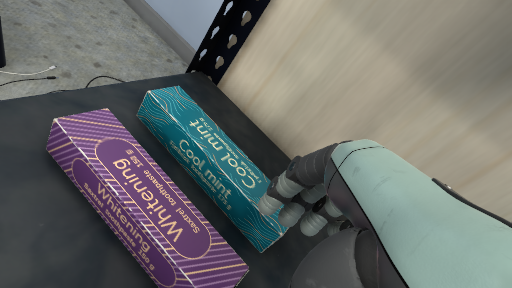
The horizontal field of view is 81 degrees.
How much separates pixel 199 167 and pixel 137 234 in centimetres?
10.2

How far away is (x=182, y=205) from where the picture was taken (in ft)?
0.789

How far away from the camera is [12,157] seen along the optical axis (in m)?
0.228

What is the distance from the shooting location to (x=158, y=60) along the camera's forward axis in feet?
5.529

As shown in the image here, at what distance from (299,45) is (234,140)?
0.505 feet

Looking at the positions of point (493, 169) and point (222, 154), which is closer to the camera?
point (222, 154)

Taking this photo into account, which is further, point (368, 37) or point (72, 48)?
point (72, 48)

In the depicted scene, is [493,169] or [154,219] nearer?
[154,219]

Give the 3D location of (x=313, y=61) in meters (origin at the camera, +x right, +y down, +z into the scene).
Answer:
(0.076, -0.110, 0.401)

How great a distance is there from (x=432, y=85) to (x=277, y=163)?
21.1 centimetres

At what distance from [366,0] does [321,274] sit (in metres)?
0.348

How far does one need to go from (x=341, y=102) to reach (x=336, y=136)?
4.8cm

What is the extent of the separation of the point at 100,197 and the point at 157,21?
1869 millimetres

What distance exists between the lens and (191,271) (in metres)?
0.208

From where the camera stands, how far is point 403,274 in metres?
0.073

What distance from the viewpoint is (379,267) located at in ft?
0.268

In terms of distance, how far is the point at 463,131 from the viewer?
345 mm

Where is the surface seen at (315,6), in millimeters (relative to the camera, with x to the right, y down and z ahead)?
(75, -173, 380)

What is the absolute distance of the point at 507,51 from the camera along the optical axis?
1.007 feet

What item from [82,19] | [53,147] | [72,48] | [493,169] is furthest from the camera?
[82,19]

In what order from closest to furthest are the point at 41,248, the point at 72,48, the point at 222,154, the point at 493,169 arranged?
the point at 41,248 → the point at 222,154 → the point at 493,169 → the point at 72,48

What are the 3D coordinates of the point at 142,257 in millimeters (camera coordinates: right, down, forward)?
(-84, 84, 223)

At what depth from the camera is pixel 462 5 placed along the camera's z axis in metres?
0.313
